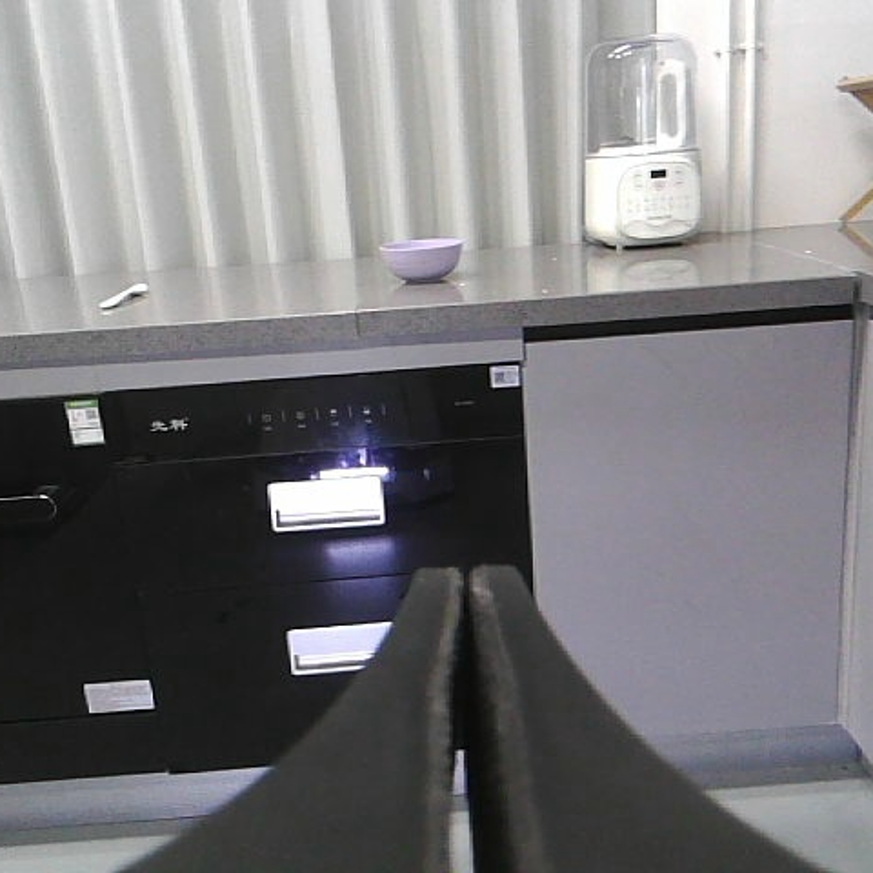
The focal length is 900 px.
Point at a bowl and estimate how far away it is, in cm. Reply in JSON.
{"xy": [415, 259], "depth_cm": 137.3}
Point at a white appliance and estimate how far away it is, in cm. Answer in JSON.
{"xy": [641, 168], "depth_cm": 157.9}
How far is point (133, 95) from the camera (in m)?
1.726
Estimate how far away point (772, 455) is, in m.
1.299
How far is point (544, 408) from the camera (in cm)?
126.7
